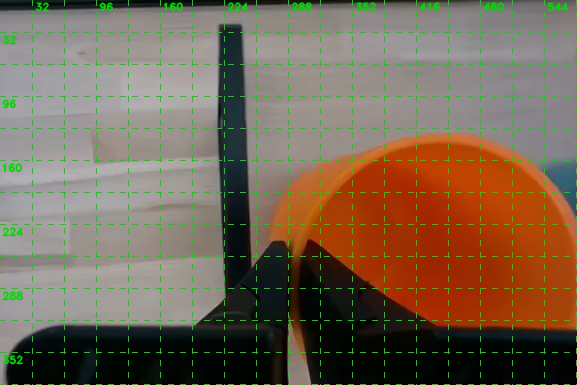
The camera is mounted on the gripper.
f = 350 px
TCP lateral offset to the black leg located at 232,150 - 1.8 centimeters to the left
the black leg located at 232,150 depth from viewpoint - 15.2 centimeters
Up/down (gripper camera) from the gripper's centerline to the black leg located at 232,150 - Up
